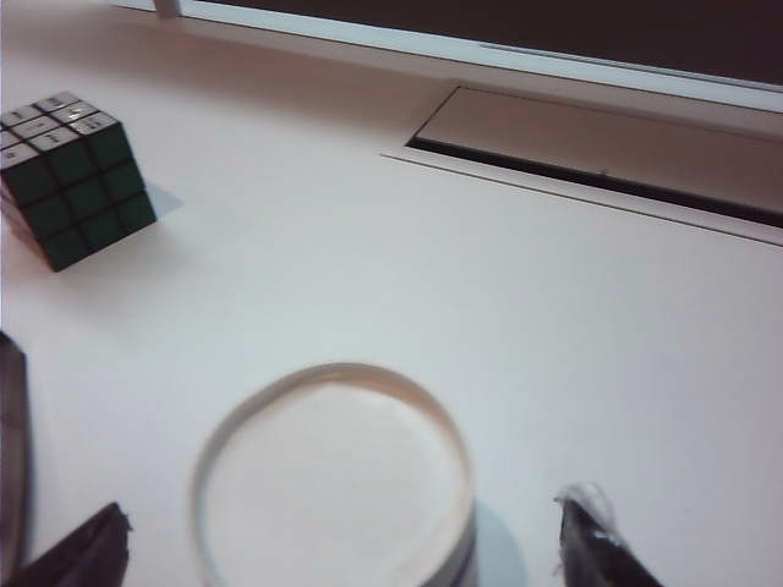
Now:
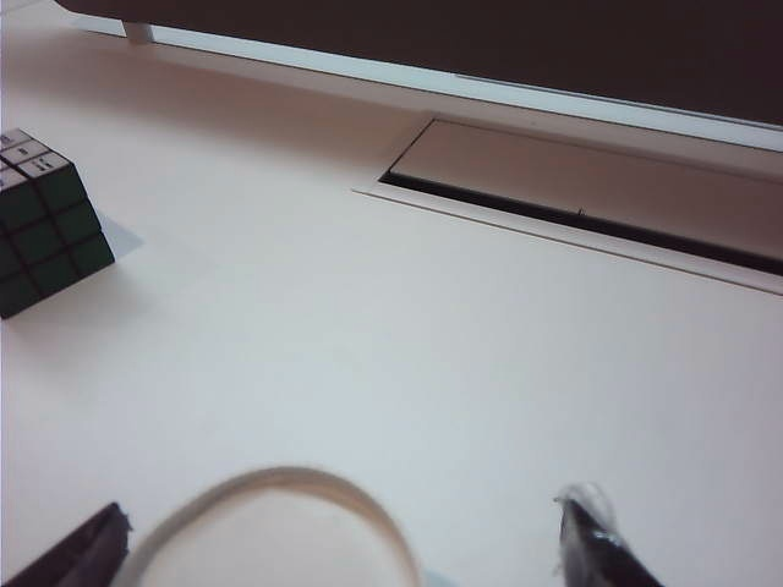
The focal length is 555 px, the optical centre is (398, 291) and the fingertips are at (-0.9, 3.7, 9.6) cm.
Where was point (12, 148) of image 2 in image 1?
[62, 109]
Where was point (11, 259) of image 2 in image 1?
[63, 212]
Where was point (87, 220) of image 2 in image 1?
[132, 178]
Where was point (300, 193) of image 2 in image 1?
[330, 158]
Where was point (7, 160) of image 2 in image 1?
[59, 120]
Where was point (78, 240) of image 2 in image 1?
[124, 197]
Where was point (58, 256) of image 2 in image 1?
[106, 211]
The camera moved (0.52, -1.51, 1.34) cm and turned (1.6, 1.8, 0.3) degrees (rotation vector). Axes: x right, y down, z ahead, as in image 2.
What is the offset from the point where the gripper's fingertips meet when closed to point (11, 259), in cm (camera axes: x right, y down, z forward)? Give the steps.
In image 1: (63, 212)
Lens distortion: small
Corrected for the turn = (63, 212) rotated by (-1.6, -1.8, -0.3) degrees = (40, 228)
Shift in y = 228 − 259 = -31 px
Pixels from centre = 228 − 291 = -63 px
Depth = (focal length × move down − pixels from centre × move ahead) ÷ shift = (555 × (-1.51) − (-63) × 1.34) ÷ (-31) = (-838.05 − (-84.42)) ÷ (-31) = -753.63 ÷ (-31) = 24.3 cm
Right of the camera = (x − centre x) × depth ÷ focal length = (11 − 398) × 24.3 ÷ 555 = -16.9 cm
Down from the camera = (y − centre y) × depth ÷ focal length = (259 − 291) × 24.3 ÷ 555 = -1.4 cm
Offset = (right, down, depth) − fingertips = (-16.9, -1.4, 24.3) − (-0.9, 3.7, 9.6) = (-16.0, -5.1, 14.7) cm
Between the fingers? no
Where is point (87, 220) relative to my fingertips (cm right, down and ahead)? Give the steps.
In image 1: (132, 178)
Lens distortion: small
Corrected for the turn = (132, 178) rotated by (-1.6, -1.8, -0.3) degrees = (111, 194)
Shift in y = 194 − 220 = -26 px
Pixels from centre = 194 − 291 = -97 px
Depth = (focal length × move down − pixels from centre × move ahead) ÷ shift = (555 × (-1.51) − (-97) × 1.34) ÷ (-26) = (-838.05 − (-129.98)) ÷ (-26) = -708.07 ÷ (-26) = 27.2 cm
Right of the camera = (x − centre x) × depth ÷ focal length = (87 − 398) × 27.2 ÷ 555 = -15.2 cm
Down from the camera = (y − centre y) × depth ÷ focal length = (220 − 291) × 27.2 ÷ 555 = -3.5 cm
Offset = (right, down, depth) − fingertips = (-15.2, -3.5, 27.2) − (-0.9, 3.7, 9.6) = (-14.3, -7.2, 17.6) cm
Between the fingers? no
